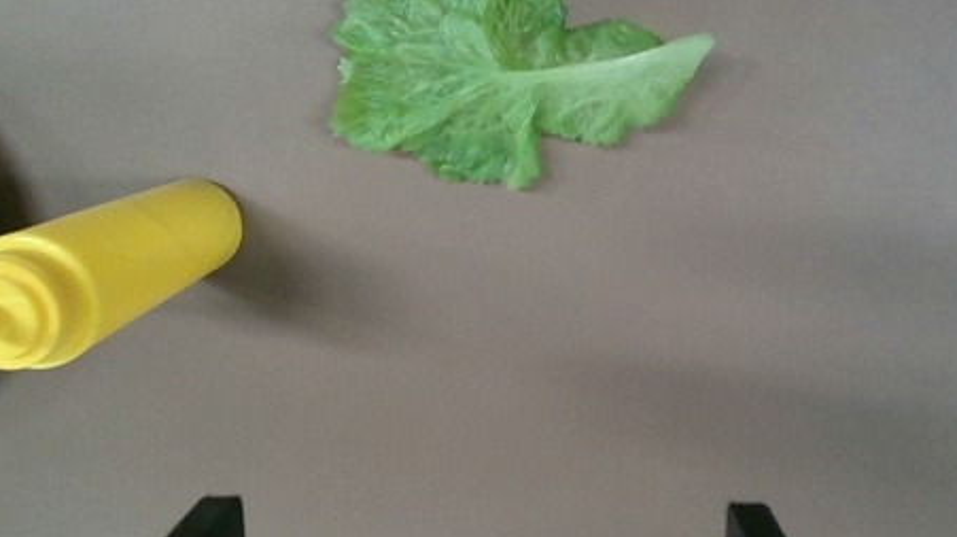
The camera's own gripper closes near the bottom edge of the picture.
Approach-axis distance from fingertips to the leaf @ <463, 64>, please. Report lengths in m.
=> roughly 0.222m
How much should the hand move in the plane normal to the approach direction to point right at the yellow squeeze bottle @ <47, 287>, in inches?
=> 5.9in to the left, 1.0in up
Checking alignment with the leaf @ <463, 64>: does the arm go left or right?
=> left
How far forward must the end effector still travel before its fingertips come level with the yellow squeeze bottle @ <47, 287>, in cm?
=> roughly 10.6cm
